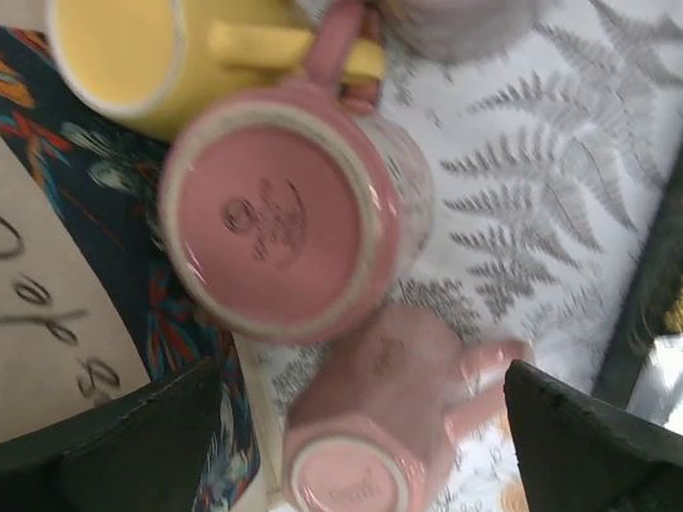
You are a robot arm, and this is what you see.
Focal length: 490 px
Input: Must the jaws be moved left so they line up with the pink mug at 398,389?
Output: no
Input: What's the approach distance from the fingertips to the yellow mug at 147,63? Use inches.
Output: Something like 3.5 in.
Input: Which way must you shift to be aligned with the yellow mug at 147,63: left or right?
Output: The answer is left.
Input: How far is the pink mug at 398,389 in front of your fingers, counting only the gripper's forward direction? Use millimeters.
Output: The pink mug at 398,389 is 20 mm ahead.
